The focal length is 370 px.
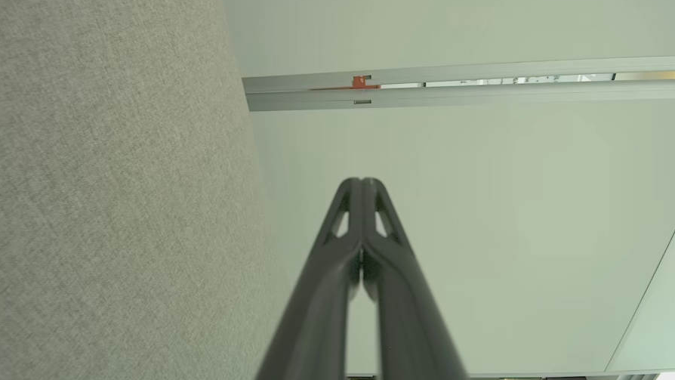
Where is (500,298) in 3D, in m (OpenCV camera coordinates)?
(0.477, 0.312, 1.072)

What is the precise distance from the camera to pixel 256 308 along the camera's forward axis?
0.423 m

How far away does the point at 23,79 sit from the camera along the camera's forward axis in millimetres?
152

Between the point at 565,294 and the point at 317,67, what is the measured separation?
95.7cm

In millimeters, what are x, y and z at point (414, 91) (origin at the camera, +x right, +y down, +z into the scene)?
(157, -200, 727)

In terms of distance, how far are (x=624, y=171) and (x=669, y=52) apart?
0.910ft

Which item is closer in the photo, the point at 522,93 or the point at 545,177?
the point at 522,93

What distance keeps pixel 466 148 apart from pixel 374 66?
282 millimetres

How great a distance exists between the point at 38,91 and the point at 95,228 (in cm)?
7.1

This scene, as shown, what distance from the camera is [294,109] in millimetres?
758

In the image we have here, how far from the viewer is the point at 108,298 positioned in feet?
0.662

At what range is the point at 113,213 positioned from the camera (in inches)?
8.06

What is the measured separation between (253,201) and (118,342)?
228mm

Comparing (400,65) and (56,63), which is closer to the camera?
(56,63)

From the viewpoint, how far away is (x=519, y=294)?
1.061 metres

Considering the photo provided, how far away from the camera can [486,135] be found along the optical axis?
78.8cm

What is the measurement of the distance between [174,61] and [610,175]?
0.954 m

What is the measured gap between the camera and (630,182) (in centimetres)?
84.5

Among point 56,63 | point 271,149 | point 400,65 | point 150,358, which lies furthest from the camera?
point 271,149

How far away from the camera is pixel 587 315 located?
3.628ft

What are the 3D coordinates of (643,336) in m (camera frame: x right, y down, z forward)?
(1.006, 0.483, 1.171)

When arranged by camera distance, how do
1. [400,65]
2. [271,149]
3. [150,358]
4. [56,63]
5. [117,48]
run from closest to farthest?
[56,63], [117,48], [150,358], [400,65], [271,149]

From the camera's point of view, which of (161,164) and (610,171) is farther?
(610,171)
